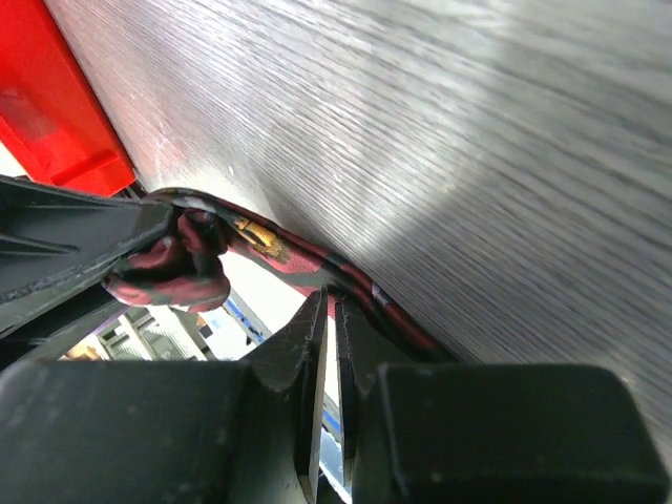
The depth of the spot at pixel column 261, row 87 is 4.5 in.
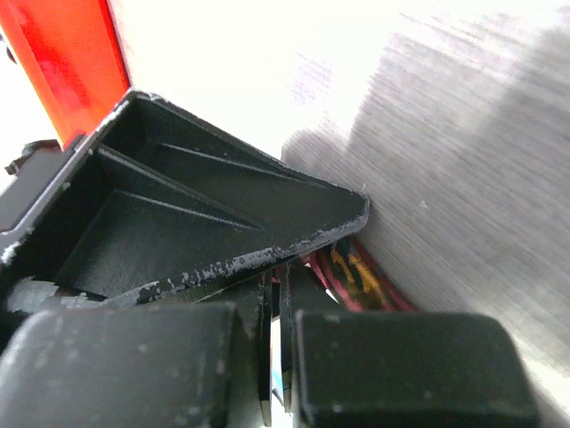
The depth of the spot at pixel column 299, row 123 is 5.2 in.
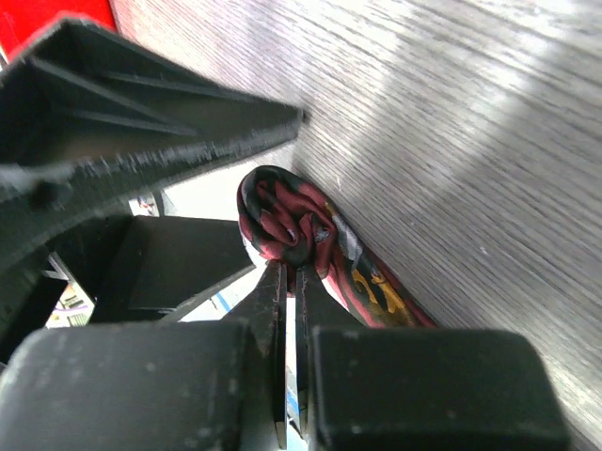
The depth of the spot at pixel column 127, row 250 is 6.9 in.
